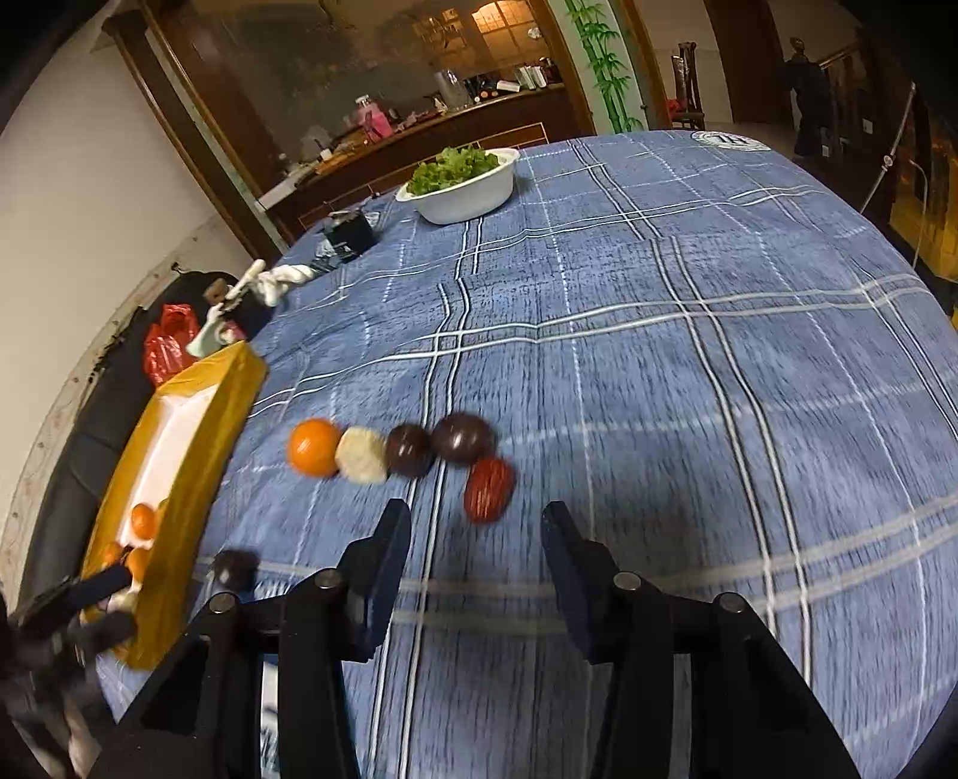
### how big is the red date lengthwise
0.029 m

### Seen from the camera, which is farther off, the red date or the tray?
The tray

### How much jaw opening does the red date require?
0.019 m

